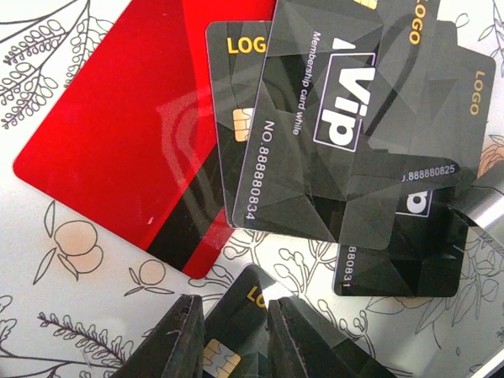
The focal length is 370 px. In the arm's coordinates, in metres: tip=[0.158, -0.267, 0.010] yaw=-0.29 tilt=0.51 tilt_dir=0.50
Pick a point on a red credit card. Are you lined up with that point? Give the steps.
Red credit card: at (118, 156)
Going straight down, the gripper lands at: (229, 307)
Offset right in the image ~ -0.027 m
Offset up in the image ~ 0.042 m
Image right, in the arm's axes = (cos(yaw), sin(yaw)) = (cos(-0.29), sin(-0.29)) = (0.958, -0.286)
Image up, in the arm's axes = (-sin(yaw), cos(yaw)) = (0.286, 0.958)
Move = offset right * image right + offset up * image up = -0.027 * (0.958, -0.286) + 0.042 * (0.286, 0.958) = (-0.014, 0.048) m
New position = tip + move = (0.158, -0.267) + (-0.014, 0.048) = (0.144, -0.219) m
Distance to move = sqrt((-0.014)**2 + 0.048**2) = 0.050 m
Lined up (within 0.02 m)? 0.050 >= 0.02, so no
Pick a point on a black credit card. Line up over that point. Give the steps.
Black credit card: at (321, 189)
Going straight down, the gripper lands at: (229, 307)
Offset right in the image ~ 0.029 m
Offset up in the image ~ 0.032 m
Image right, in the arm's axes = (cos(yaw), sin(yaw)) = (cos(-0.29), sin(-0.29)) = (0.958, -0.286)
Image up, in the arm's axes = (-sin(yaw), cos(yaw)) = (0.286, 0.958)
Move = offset right * image right + offset up * image up = 0.029 * (0.958, -0.286) + 0.032 * (0.286, 0.958) = (0.037, 0.022) m
New position = tip + move = (0.158, -0.267) + (0.037, 0.022) = (0.195, -0.245) m
Distance to move = sqrt(0.037**2 + 0.022**2) = 0.043 m
Lined up already (within 0.02 m)? 0.043 >= 0.02, so no
